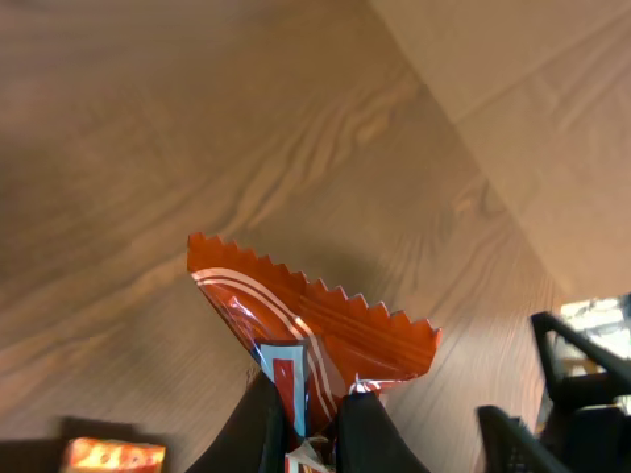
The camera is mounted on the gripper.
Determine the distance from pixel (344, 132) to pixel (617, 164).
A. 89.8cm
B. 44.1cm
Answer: B. 44.1cm
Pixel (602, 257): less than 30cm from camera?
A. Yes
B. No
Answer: B. No
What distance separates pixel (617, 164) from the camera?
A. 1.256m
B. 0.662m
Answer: B. 0.662m
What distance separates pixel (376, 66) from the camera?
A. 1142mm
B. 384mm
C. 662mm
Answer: C. 662mm
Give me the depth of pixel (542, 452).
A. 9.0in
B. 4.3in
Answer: A. 9.0in
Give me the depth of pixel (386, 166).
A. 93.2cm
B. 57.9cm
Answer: B. 57.9cm
